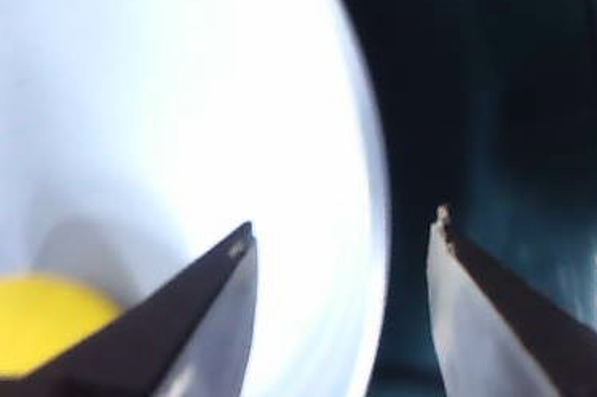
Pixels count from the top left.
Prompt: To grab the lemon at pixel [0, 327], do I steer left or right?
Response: Left, no doubt.

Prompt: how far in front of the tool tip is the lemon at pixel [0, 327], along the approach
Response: About 4.1 cm.

